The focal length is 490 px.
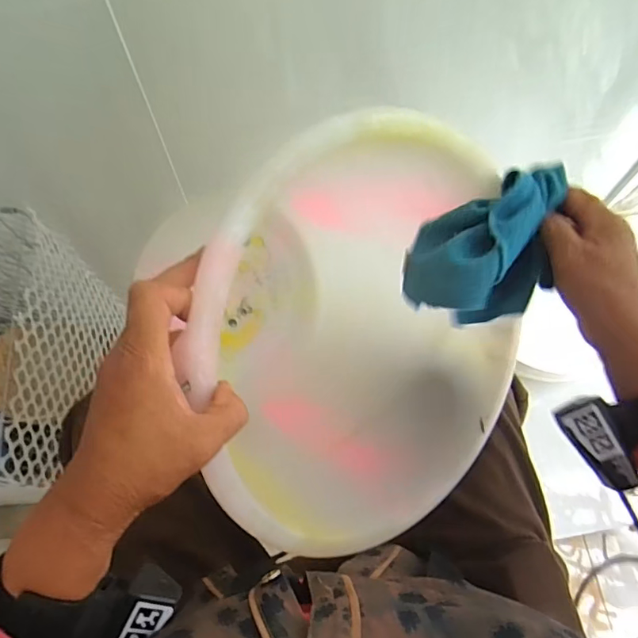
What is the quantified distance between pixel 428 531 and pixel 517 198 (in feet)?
0.943

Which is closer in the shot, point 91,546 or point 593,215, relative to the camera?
point 91,546

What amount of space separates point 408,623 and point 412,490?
0.668ft

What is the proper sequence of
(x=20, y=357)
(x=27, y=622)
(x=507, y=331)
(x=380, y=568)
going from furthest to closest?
(x=20, y=357)
(x=507, y=331)
(x=380, y=568)
(x=27, y=622)

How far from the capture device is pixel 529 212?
0.382 meters

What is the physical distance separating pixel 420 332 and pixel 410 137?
22.5 centimetres

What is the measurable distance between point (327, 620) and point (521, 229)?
299 mm

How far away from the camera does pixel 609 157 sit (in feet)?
3.212

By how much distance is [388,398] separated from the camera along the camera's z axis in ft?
1.698

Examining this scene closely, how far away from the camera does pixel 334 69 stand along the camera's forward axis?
110.7 centimetres

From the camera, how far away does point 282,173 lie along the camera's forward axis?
0.295 metres

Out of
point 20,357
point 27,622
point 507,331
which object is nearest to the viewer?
point 27,622

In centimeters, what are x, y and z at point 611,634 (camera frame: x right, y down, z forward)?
(52.4, 56.8, 81.5)

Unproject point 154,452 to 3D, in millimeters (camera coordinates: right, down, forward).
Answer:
(-85, 70, 247)

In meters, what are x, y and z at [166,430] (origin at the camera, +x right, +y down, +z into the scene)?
(-0.079, 0.060, 0.251)

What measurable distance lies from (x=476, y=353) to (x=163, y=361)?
318 mm

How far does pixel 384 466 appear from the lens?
1.576 feet

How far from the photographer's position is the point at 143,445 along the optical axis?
0.245 meters

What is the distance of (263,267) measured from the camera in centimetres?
61.0

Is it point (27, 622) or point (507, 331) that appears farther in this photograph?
point (507, 331)

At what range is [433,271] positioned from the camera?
1.316 feet

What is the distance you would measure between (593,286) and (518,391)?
20.7 cm

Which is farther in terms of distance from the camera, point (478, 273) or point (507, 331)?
point (507, 331)
